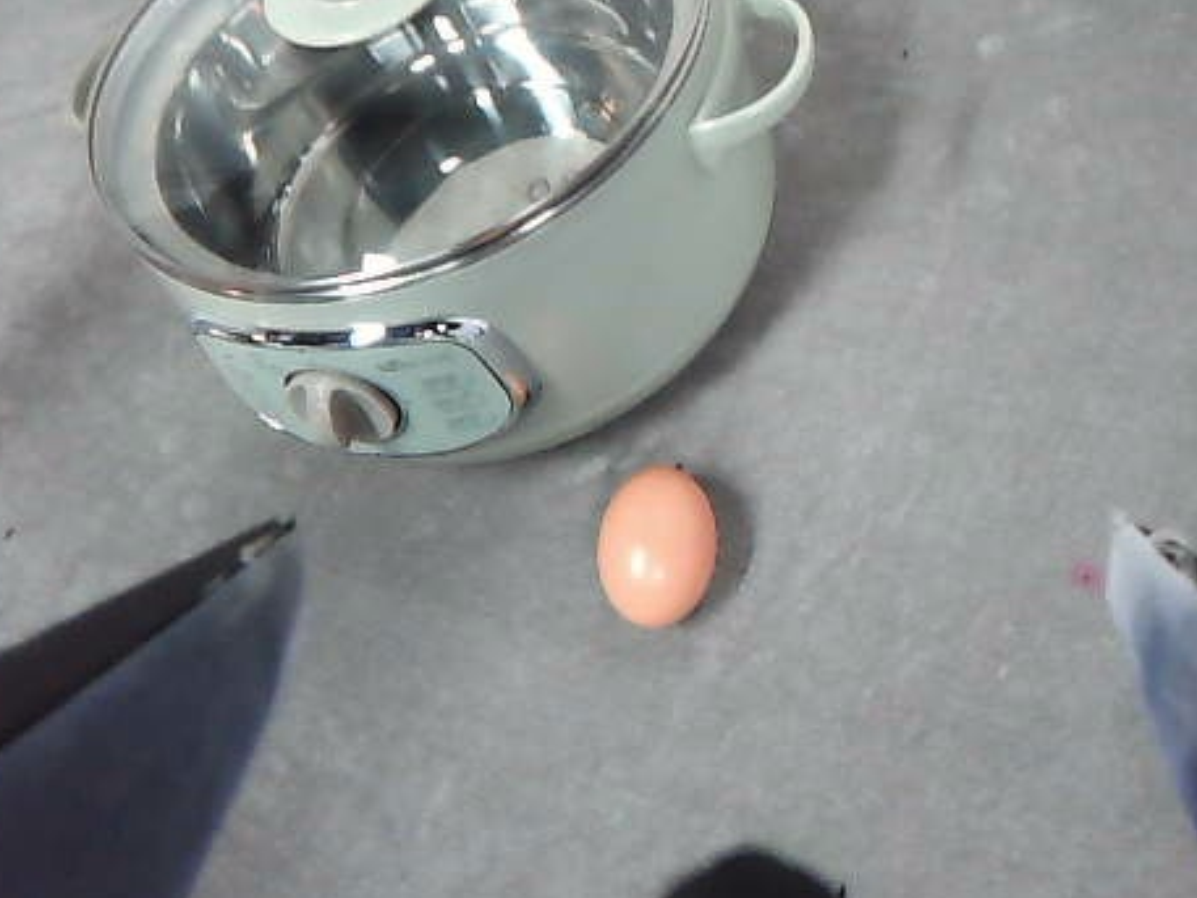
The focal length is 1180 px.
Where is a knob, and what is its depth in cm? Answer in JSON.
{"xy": [333, 407], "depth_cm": 39.7}
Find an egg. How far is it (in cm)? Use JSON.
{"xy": [658, 517], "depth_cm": 41.5}
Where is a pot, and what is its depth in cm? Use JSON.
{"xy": [433, 145], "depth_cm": 53.5}
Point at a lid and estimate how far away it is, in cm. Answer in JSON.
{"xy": [404, 58], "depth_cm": 50.8}
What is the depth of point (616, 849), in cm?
39.2
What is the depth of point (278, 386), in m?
0.41
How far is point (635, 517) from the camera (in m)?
0.42
